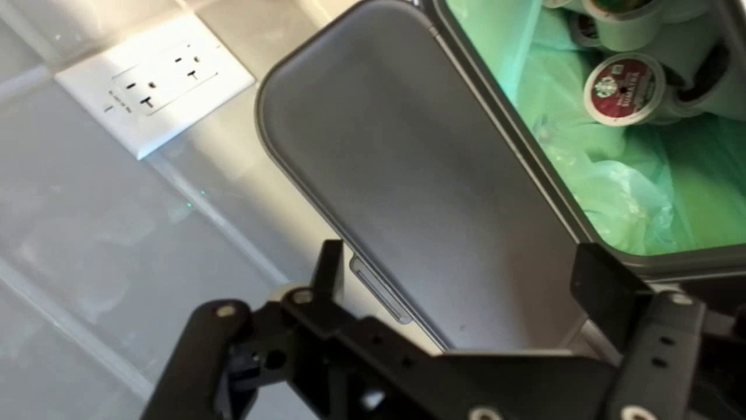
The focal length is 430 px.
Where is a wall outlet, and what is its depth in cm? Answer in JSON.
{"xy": [156, 82], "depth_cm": 29.7}
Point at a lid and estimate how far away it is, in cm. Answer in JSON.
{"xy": [384, 137], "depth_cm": 21.6}
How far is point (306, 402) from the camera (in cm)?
11.1
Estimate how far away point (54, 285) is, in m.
0.240
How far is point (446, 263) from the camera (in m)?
0.224
